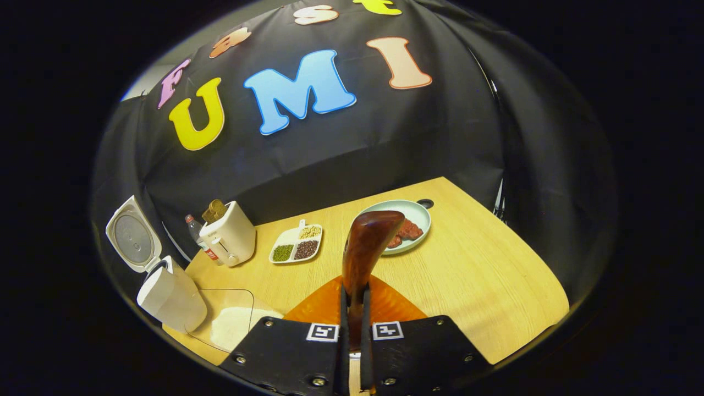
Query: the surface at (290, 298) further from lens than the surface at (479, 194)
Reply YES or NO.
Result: NO.
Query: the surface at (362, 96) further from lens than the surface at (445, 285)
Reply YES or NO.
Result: YES.
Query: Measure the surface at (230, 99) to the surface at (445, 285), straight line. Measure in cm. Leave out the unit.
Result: 85.5
